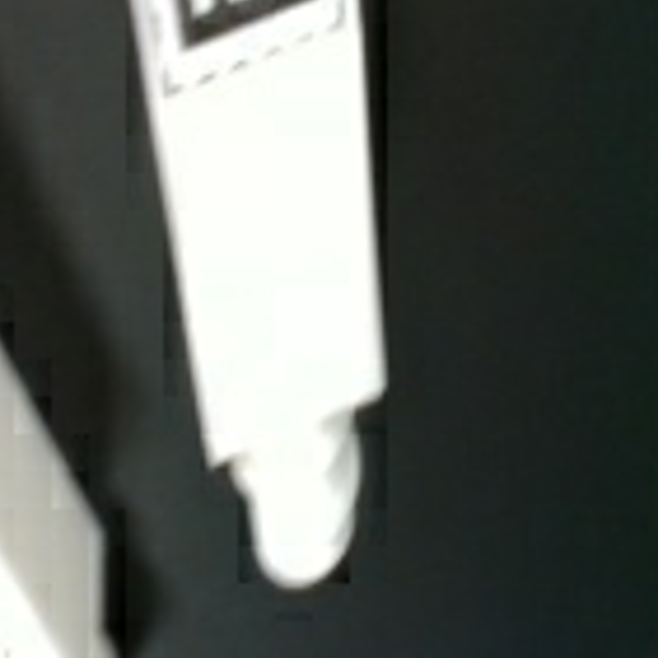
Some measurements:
The rounded peg at <305, 520> appears at a camera distance of 14 centimetres.
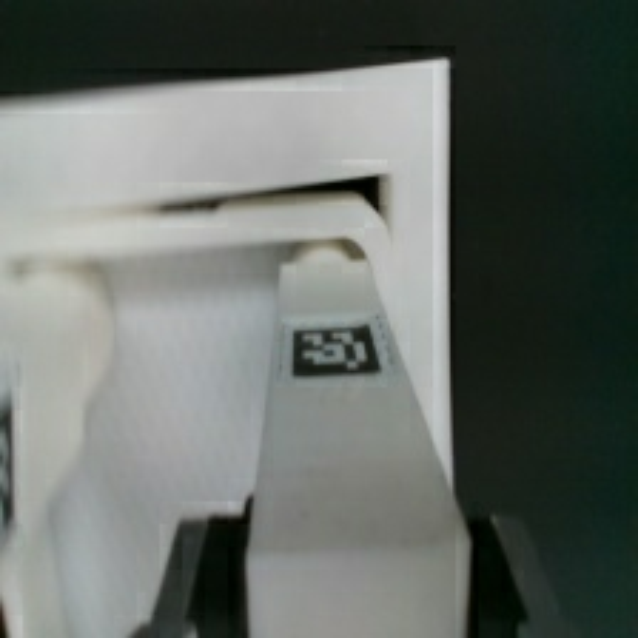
Pixel <377, 158> appears at a camera distance of 16 centimetres.
